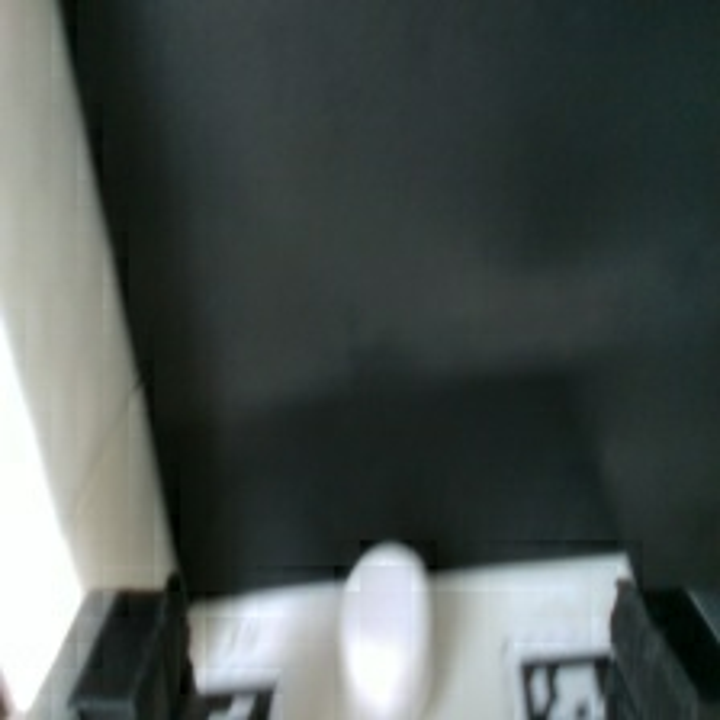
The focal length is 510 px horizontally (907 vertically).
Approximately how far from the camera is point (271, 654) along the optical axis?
0.411 feet

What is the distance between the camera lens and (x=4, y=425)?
0.087 m

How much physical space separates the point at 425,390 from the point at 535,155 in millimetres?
36

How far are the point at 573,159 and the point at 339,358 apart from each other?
53 mm

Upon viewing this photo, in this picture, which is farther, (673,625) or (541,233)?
(541,233)

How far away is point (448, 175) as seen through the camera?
3.98 inches

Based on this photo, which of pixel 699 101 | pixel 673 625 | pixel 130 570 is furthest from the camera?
pixel 130 570

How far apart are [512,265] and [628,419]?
0.035m

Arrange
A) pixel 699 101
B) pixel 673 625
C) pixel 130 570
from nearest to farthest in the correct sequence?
pixel 673 625, pixel 699 101, pixel 130 570

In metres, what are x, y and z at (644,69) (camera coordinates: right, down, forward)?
(0.051, -0.029, 0.093)

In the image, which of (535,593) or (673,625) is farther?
(535,593)

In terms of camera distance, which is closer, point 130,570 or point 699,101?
point 699,101

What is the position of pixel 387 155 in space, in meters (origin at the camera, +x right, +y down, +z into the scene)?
(0.004, -0.022, 0.101)

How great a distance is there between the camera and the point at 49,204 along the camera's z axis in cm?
9.4

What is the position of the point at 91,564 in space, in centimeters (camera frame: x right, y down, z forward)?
(-5.5, 2.4, 10.2)

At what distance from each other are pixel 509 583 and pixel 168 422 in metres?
0.086

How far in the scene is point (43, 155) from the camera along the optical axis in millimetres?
93

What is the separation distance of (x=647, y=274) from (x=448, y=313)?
4.0cm

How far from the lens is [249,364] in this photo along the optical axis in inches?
4.59

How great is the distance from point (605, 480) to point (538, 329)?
0.029 meters

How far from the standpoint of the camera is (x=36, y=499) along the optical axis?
9.2cm

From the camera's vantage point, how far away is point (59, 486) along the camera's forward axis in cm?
9.5

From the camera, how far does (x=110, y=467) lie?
10.9cm
